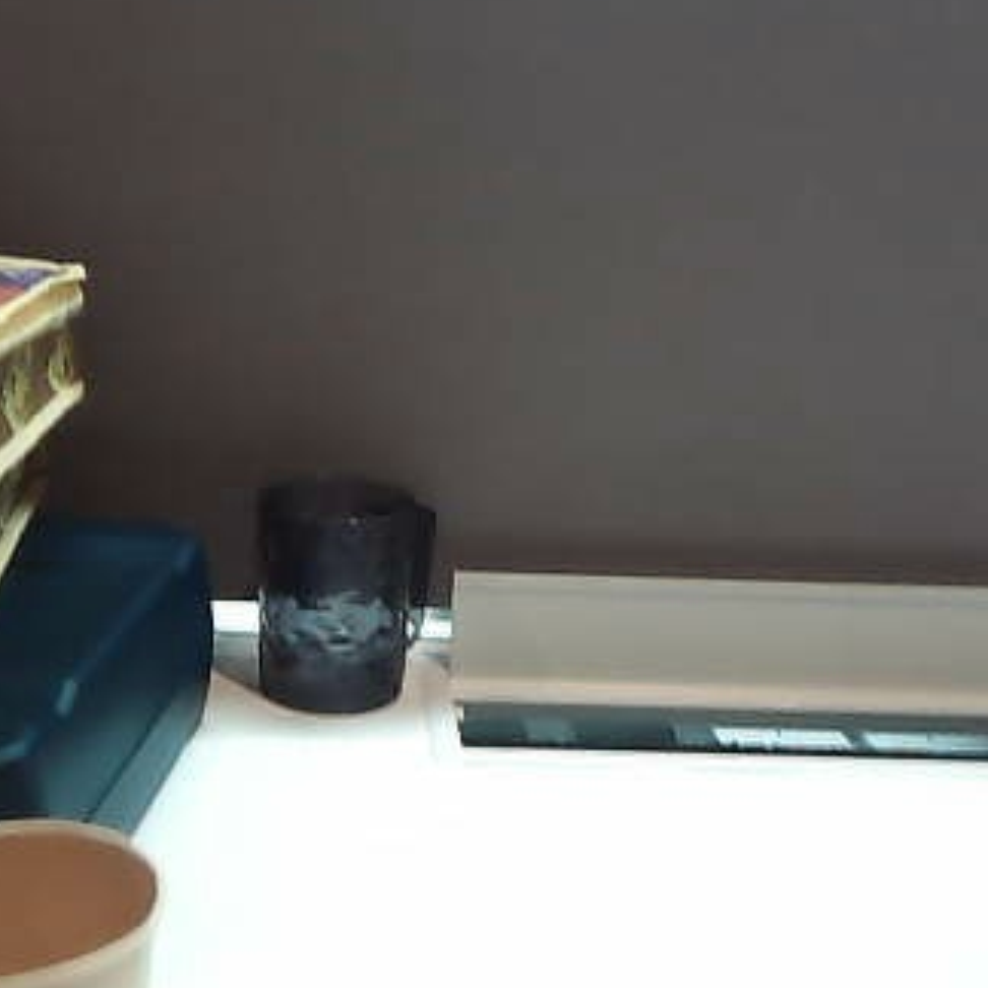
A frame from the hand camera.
Question: Does the dark mug at (343, 544) have a width below 0.2 m?
Answer: Yes

Question: Determine whether the dark mug at (343, 544) must move left or right to become horizontally centred in the image.
Answer: Right

